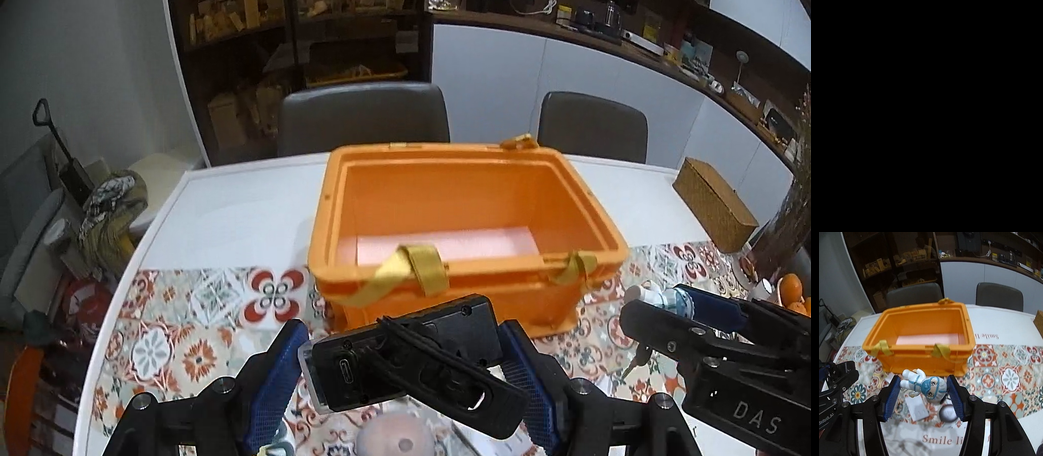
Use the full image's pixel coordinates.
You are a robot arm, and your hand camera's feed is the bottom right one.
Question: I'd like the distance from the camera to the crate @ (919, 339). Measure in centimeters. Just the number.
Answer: 42.6

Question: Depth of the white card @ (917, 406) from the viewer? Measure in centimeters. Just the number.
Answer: 25.4

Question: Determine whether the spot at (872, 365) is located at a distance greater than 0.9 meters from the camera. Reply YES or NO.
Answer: NO

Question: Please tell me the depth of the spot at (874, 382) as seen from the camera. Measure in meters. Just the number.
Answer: 0.333

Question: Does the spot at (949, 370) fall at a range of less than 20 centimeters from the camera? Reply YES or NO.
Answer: NO

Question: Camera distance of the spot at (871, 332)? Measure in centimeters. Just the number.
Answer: 29.2

